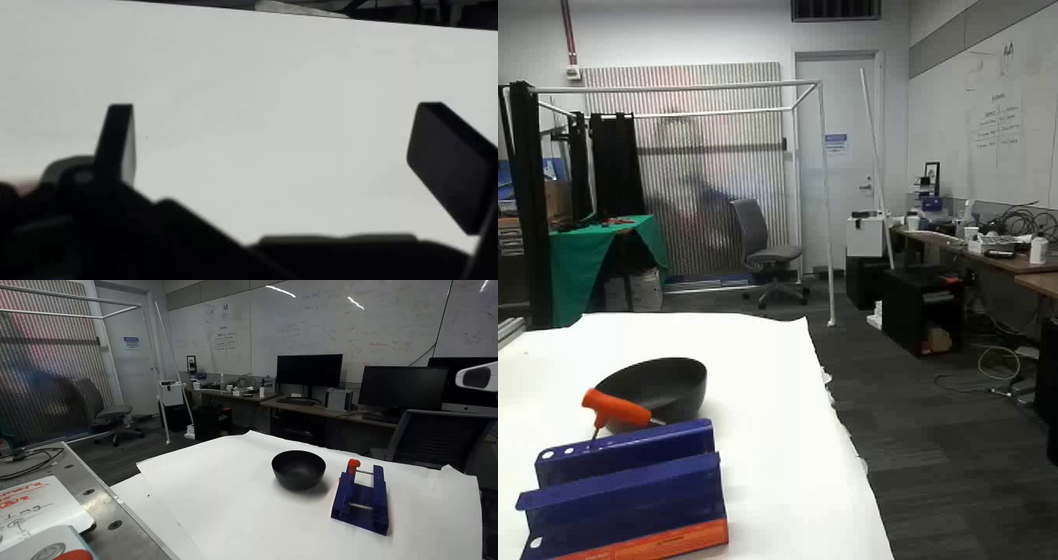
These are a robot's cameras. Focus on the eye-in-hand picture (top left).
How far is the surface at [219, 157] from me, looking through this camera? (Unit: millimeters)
Roughly 360 mm.

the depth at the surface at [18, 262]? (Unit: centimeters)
Roughly 9.4 cm.

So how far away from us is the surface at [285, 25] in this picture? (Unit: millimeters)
Roughly 335 mm.

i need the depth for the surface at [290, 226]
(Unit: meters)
Roughly 0.381 m.

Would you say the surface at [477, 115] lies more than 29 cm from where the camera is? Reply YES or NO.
YES.

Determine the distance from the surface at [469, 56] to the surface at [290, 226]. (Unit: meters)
Roughly 0.175 m.

